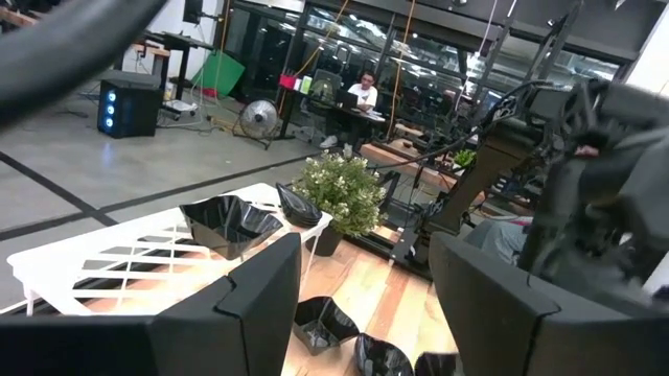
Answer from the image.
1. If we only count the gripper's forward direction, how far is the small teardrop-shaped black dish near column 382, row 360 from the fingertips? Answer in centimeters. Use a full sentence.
Only counting the approach direction, the small teardrop-shaped black dish near column 382, row 360 is forward of the fingertip plane by 26 centimeters.
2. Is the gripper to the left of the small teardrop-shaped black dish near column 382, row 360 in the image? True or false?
True.
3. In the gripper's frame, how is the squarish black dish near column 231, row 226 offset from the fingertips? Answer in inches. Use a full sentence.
In the end effector's own frame, reaching the squarish black dish near column 231, row 226 takes a move of 5 inches left, 5 inches down and 10 inches forward.
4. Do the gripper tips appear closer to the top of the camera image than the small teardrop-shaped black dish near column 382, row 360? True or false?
True.
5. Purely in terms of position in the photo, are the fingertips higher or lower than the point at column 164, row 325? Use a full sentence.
The fingertips are higher in the photo.
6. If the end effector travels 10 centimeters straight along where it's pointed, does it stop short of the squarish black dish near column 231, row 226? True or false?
True.
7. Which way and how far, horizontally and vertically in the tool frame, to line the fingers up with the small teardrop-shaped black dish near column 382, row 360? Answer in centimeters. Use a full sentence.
To line the gripper up with the small teardrop-shaped black dish near column 382, row 360 in its own frame, it should move 5 centimeters right and 32 centimeters down.
